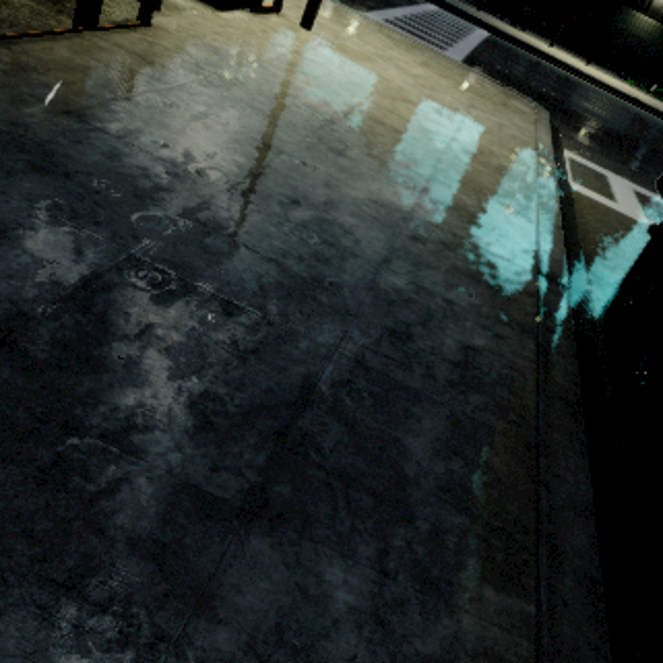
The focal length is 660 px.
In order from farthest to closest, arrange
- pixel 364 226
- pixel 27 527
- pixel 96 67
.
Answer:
pixel 96 67 → pixel 364 226 → pixel 27 527

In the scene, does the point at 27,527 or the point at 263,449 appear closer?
the point at 27,527

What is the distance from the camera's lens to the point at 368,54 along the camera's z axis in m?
11.1

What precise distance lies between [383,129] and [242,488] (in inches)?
232

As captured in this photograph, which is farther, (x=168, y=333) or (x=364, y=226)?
(x=364, y=226)

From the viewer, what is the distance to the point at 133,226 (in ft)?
13.2

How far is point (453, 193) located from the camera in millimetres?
6772

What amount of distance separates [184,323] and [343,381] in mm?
862

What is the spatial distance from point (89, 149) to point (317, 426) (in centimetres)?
268

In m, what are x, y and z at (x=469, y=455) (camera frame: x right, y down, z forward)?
(0.73, 0.64, 3.40)

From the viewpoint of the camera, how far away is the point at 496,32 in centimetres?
2751

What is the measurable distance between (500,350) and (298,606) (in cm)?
251

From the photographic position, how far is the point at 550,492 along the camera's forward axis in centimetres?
335

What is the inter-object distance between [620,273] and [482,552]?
5.69 m

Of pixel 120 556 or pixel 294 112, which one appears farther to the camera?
pixel 294 112

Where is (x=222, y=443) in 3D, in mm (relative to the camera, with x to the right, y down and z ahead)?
(-445, 464, 2912)

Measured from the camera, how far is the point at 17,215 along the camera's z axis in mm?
3716

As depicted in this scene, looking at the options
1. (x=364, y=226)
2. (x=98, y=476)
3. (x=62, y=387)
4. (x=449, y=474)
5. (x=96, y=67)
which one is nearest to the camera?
(x=98, y=476)

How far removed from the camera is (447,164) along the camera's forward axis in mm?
7551

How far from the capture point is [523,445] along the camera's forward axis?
11.9 feet

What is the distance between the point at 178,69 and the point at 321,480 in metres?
5.17

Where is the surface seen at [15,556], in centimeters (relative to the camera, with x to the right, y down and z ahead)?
(-97, 69, 225)

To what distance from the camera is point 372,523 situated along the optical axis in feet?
9.29
